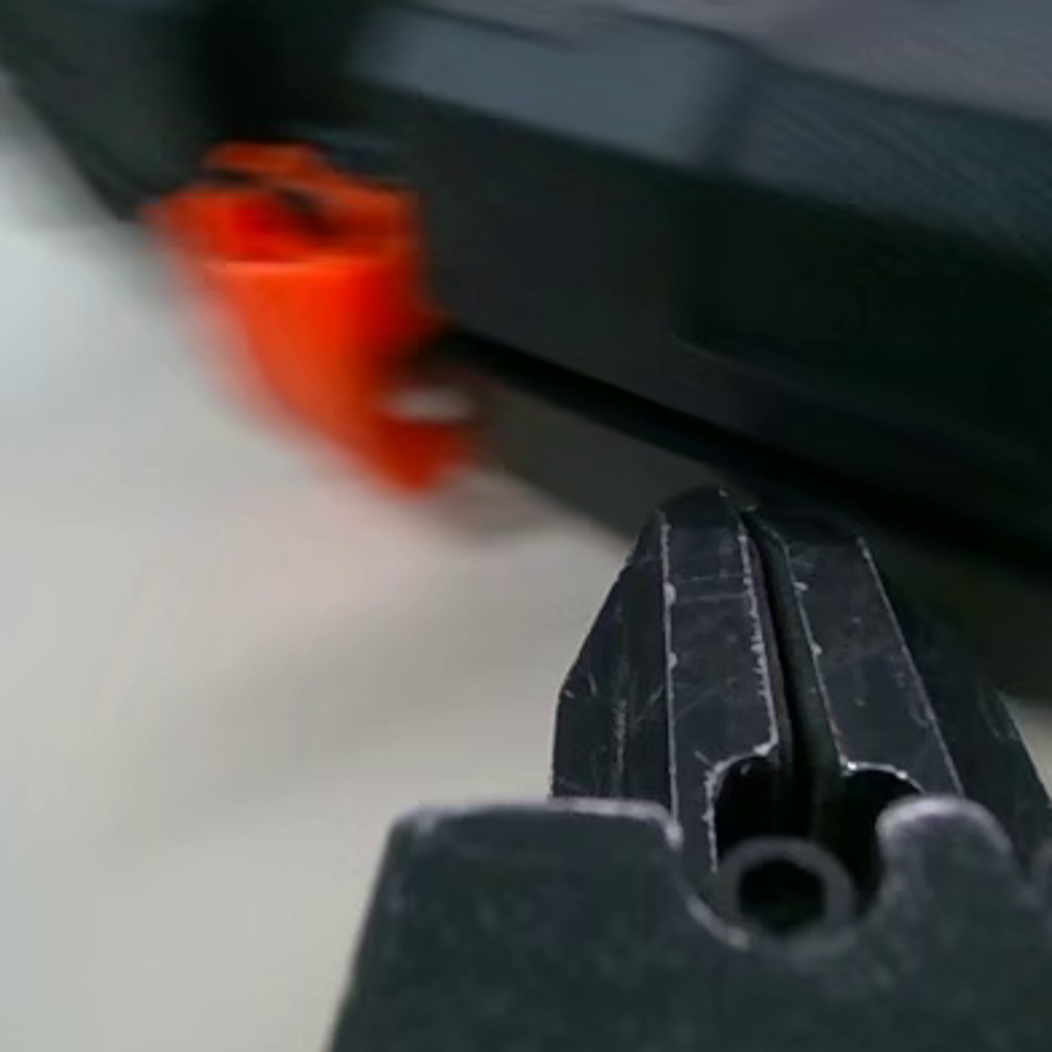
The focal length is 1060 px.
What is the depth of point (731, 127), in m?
0.085
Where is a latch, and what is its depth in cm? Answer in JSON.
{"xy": [312, 304], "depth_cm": 11.4}
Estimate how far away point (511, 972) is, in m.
0.049
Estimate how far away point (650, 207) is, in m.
0.090
